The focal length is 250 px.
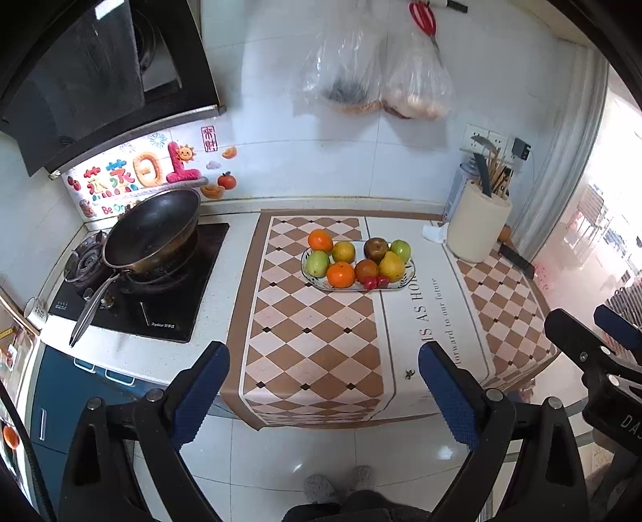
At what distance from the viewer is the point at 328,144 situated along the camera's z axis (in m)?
0.614

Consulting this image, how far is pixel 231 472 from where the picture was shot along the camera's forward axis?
81.6 centimetres

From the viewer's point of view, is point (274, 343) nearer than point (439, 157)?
Yes

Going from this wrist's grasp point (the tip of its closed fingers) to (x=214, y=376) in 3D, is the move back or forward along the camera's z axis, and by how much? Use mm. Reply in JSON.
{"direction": "back", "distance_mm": 34}

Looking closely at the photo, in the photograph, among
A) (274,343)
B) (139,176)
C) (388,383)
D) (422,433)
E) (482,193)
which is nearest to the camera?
(388,383)

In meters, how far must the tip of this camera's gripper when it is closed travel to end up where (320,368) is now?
0.344

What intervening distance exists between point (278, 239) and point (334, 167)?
0.266 meters

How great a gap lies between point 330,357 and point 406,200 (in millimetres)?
560

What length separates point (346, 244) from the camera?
1.907ft

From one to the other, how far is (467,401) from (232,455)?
4.099 ft

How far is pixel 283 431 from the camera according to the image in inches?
38.60

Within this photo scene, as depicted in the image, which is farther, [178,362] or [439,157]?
[439,157]

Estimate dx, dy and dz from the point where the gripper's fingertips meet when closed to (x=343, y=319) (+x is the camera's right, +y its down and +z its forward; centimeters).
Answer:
(4.4, 6.4, 38.5)

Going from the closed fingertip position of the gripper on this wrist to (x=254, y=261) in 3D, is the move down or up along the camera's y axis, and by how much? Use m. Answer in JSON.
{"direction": "up", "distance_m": 0.064}

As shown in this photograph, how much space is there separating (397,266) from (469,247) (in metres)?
0.256

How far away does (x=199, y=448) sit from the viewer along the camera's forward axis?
2.861ft

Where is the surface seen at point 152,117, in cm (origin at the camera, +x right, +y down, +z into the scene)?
(-43.1, -39.5, 41.7)

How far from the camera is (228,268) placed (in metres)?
0.604

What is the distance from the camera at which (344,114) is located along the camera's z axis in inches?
21.48

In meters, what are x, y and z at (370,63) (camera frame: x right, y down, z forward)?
(0.101, -0.440, 0.371)

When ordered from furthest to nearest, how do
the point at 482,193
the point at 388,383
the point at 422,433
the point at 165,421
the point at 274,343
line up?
1. the point at 422,433
2. the point at 482,193
3. the point at 274,343
4. the point at 388,383
5. the point at 165,421

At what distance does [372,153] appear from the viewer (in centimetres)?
63.3

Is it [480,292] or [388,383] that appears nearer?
[388,383]

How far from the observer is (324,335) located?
0.489 metres

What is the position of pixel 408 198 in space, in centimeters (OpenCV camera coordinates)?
(28.4, -24.5, 75.1)

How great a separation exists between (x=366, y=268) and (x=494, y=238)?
0.391 m

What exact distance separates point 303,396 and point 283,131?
632 mm
